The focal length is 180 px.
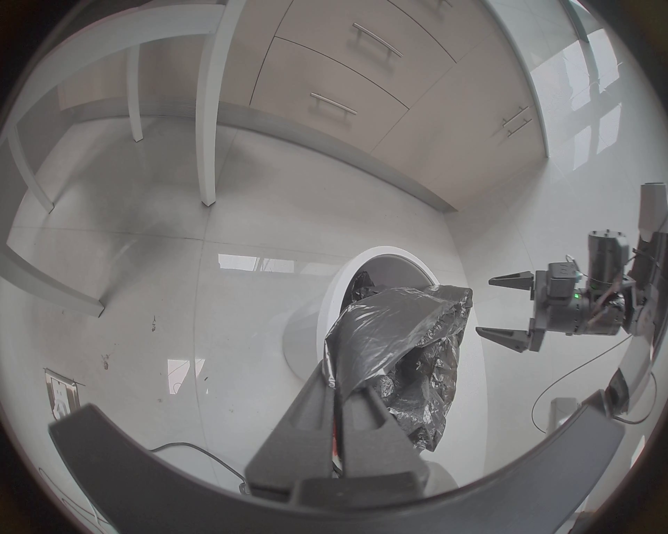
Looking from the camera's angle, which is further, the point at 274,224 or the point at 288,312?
the point at 274,224

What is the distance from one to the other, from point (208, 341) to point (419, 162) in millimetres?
914

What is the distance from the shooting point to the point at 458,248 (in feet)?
3.260

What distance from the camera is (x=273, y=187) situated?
0.467m

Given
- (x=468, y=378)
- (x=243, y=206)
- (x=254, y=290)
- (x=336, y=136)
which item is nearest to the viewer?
(x=254, y=290)

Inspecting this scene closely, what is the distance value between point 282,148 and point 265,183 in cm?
19.7

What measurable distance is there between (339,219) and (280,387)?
476mm

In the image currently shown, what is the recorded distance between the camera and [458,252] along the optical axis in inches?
39.16

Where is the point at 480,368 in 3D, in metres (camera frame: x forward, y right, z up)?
(0.727, 0.803, -0.556)

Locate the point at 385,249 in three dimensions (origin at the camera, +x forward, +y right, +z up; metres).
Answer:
(0.228, 0.067, 0.023)

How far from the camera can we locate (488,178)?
2.324ft

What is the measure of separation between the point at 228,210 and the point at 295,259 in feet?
0.667

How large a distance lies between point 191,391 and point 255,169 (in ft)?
1.836

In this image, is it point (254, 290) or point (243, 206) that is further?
point (243, 206)

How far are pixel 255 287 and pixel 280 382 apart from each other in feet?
0.655

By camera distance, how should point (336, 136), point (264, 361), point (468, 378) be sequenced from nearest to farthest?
point (264, 361) < point (336, 136) < point (468, 378)

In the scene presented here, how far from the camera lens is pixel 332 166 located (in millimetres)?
642

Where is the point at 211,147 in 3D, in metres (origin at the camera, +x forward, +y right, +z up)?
(0.232, -0.209, 0.204)

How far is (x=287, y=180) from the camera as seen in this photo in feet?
1.654

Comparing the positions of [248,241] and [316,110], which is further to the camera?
[316,110]

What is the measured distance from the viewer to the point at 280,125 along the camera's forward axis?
1.643ft

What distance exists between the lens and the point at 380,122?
0.485m

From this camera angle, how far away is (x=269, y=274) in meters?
0.382
